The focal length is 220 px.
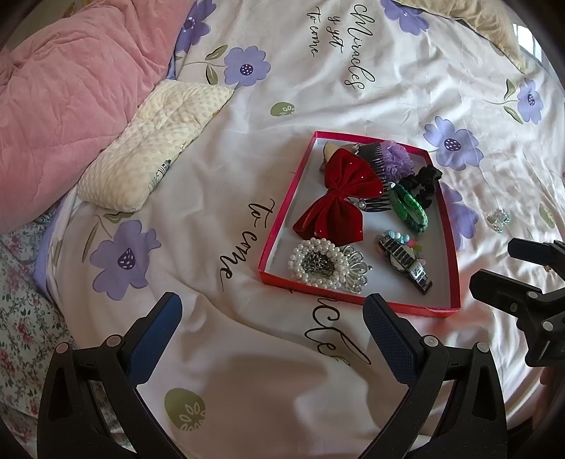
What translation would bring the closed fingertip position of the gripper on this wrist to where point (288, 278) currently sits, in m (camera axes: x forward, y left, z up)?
(0.083, -0.016, -0.011)

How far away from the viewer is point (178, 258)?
26.0 centimetres

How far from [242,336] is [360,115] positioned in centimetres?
44.4

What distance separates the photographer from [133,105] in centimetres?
41.0

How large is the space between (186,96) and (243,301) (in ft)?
1.76

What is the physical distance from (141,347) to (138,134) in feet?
1.68

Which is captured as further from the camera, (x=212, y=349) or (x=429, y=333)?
(x=212, y=349)

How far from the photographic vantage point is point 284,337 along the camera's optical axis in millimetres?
179

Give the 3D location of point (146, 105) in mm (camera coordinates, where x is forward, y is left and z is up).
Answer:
(447, 346, 348)

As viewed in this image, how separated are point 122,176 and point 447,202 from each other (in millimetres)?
537

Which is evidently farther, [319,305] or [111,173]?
[111,173]

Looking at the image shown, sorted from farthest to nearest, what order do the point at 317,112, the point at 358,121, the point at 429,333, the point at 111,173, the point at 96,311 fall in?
the point at 317,112 → the point at 358,121 → the point at 111,173 → the point at 96,311 → the point at 429,333

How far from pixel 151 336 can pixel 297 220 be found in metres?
0.20

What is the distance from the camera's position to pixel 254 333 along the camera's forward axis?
182 millimetres

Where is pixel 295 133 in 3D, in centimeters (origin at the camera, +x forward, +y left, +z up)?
(39.2, -4.4, 19.2)

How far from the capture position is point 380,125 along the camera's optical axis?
36.4 cm

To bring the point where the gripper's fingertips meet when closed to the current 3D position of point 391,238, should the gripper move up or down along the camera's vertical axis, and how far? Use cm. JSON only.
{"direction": "up", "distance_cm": 2.8}

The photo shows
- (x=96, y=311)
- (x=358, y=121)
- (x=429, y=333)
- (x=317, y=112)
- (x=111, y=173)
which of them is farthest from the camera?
(x=317, y=112)

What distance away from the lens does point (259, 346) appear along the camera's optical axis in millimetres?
175

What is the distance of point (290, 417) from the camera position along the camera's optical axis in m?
0.13

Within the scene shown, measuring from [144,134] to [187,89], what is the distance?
0.613 feet

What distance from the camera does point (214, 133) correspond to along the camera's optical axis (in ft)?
1.41

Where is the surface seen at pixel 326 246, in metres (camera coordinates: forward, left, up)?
(0.214, -0.054, -0.015)

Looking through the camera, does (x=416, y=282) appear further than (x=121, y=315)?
No

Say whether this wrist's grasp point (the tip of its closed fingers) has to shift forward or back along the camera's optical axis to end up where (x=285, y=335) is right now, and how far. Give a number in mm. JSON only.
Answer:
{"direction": "forward", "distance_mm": 48}

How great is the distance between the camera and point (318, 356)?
6.24 inches

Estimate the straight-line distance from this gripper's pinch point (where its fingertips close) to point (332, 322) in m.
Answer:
0.07
